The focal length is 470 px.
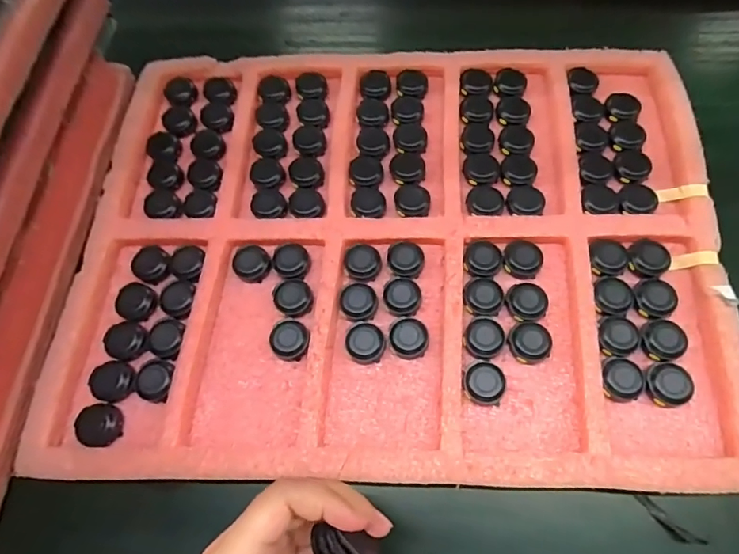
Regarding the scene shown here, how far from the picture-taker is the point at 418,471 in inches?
12.08

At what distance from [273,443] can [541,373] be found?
19.7 centimetres

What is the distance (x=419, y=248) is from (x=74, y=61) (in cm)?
31.4

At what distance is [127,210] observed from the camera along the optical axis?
412mm

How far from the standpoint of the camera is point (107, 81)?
43.8 centimetres

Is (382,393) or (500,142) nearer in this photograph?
(382,393)

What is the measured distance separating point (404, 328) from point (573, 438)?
0.139 metres

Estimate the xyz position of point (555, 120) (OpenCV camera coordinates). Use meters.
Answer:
(0.164, -0.137, 0.405)

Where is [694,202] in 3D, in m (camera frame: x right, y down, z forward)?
(0.257, -0.059, 0.359)

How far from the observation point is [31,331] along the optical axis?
1.221ft

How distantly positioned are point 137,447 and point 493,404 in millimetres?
251

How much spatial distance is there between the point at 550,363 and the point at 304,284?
0.196 meters

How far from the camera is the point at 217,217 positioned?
0.396 meters

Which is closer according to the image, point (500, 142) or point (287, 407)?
point (287, 407)

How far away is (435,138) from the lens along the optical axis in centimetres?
41.1

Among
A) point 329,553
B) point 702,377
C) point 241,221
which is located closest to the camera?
point 329,553

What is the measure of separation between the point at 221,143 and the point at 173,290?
5.52 inches

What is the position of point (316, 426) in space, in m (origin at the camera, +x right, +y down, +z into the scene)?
(-0.036, 0.104, 0.328)

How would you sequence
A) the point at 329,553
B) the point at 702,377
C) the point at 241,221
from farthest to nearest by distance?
the point at 241,221 > the point at 702,377 > the point at 329,553

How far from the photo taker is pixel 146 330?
0.374 metres

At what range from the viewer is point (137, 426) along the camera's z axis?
0.348m

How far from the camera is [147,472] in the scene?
0.320 m

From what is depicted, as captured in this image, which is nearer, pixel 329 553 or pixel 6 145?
pixel 329 553
